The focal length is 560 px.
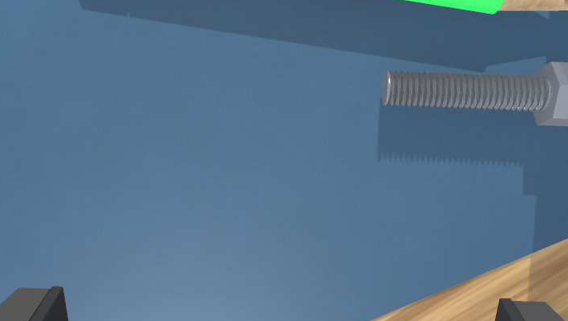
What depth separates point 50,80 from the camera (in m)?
0.165

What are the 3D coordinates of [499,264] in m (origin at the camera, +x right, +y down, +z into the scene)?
(0.071, 0.034, 0.186)

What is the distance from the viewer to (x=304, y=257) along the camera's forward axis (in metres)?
0.186

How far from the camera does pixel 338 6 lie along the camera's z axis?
0.512 ft

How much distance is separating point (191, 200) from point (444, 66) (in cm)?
8.7

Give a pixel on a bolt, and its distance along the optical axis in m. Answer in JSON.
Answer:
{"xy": [539, 94], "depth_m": 0.153}

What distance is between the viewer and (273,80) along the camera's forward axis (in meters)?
0.164

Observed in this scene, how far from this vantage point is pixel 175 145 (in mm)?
172

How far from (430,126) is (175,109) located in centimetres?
7.6

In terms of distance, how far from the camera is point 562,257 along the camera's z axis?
186 millimetres

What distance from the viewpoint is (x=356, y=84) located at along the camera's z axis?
164mm

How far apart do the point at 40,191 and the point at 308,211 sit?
8.6 cm

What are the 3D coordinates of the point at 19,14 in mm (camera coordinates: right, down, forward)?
(-75, -42, 158)

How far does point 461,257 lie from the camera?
0.608ft

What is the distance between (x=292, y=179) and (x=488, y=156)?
0.197ft
